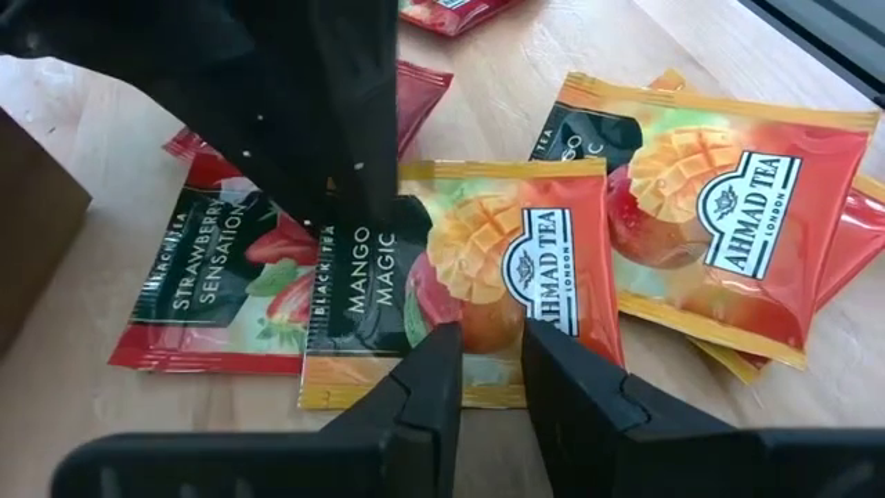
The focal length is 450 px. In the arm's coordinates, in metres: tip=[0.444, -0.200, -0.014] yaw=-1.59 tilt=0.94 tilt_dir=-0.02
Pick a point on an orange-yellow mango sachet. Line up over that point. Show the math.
Orange-yellow mango sachet: at (470, 277)
Where the gripper would land: (487, 332)
Gap right in the image ≈ -0.004 m
Gap up in the image ≈ 0.008 m
Image right, in the arm's axes = (cos(yaw), sin(yaw)) = (cos(-1.59), sin(-1.59)) = (-0.019, -1.000)
Image up, in the arm's axes = (-sin(yaw), cos(yaw)) = (1.000, -0.019)
Move = gap right × image right + gap up × image up = -0.004 × (-0.019, -1.000) + 0.008 × (1.000, -0.019) = (0.008, 0.004) m
Target = tip + move = (0.444, -0.200) + (0.008, 0.004) = (0.452, -0.196) m
Length of the move = √(0.008² + 0.004²) = 0.009 m
Lined up before the move (within 0.02 m)? 0.009 < 0.02, so yes
